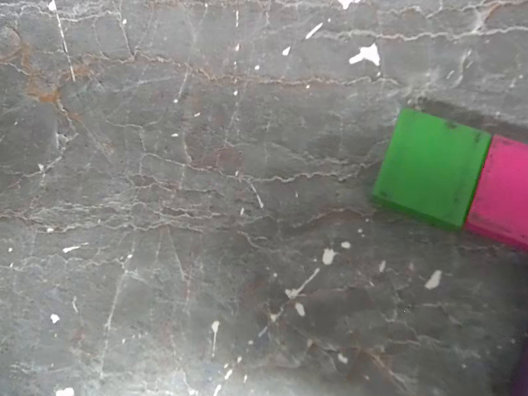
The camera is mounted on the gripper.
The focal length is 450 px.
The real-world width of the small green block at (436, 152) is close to 2.9 centimetres.
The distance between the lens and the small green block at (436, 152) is 14.7 centimetres.
